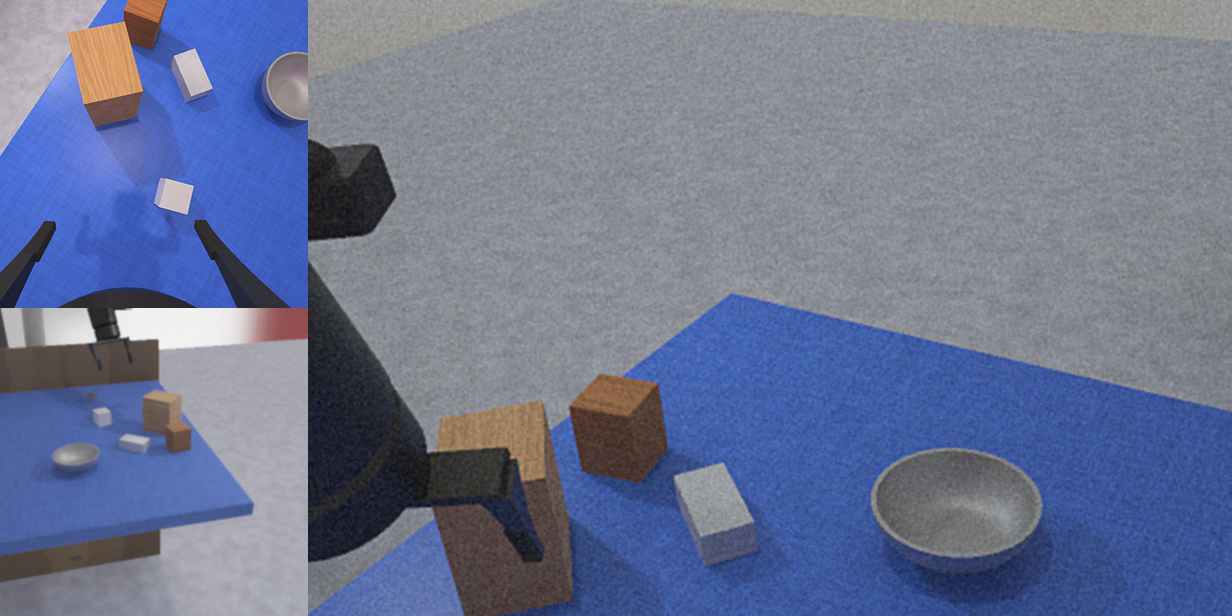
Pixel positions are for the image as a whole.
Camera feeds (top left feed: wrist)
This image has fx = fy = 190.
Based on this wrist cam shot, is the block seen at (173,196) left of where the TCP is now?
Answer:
nope
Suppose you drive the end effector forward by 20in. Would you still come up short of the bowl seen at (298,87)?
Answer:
nope
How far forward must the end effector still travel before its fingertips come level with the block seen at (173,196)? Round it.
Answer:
0.10m
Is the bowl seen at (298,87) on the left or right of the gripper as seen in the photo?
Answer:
right
